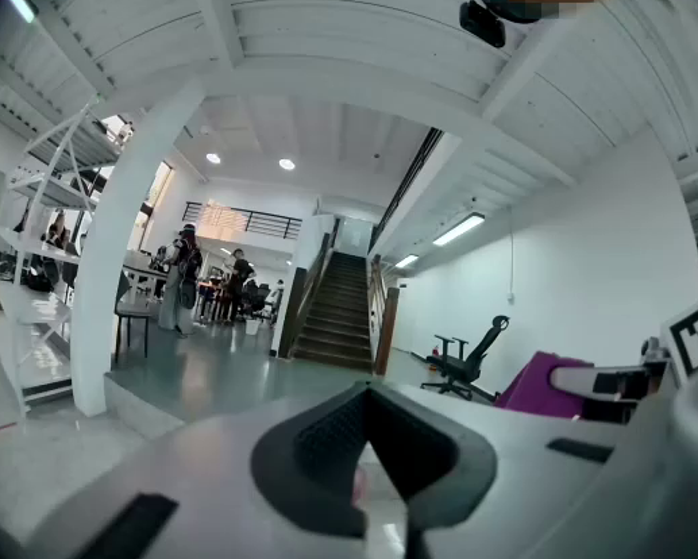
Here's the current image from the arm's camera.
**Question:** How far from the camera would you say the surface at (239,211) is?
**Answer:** 6.74 m

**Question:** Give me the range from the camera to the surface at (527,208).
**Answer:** 1.85 m

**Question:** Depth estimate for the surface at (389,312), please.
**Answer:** 2.77 m

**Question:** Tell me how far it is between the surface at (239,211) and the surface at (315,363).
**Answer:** 6.44 m

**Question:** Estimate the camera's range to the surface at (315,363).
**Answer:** 2.67 m

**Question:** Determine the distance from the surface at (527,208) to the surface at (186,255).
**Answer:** 4.52 m

